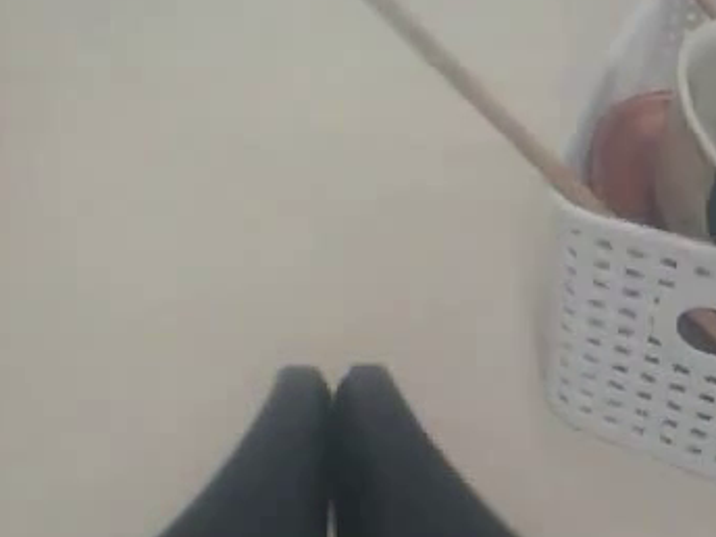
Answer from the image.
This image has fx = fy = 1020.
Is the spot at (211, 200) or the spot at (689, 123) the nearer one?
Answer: the spot at (689, 123)
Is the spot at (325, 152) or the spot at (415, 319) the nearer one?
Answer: the spot at (415, 319)
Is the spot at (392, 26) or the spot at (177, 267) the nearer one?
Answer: the spot at (177, 267)
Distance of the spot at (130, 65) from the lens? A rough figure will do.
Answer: 560mm
